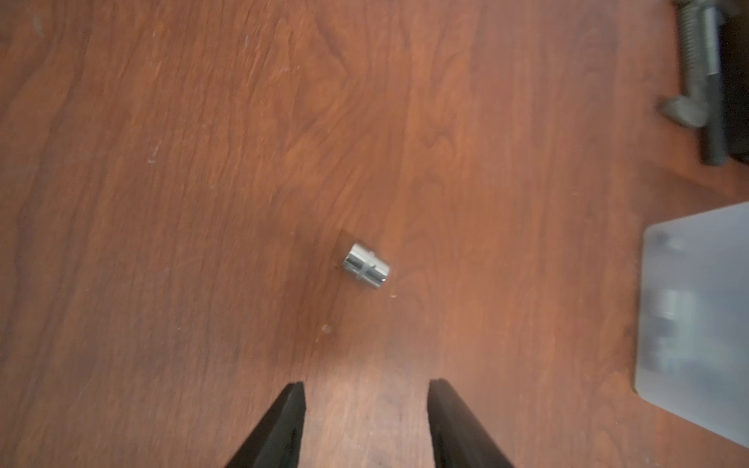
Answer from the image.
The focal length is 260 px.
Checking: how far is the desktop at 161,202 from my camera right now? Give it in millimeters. 140 millimeters.
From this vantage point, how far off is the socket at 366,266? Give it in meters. 0.145 meters.
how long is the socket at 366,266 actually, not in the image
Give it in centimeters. 2.6 centimeters.
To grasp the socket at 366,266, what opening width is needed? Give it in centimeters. 1.5 centimeters.
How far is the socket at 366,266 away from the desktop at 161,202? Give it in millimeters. 114 millimeters.
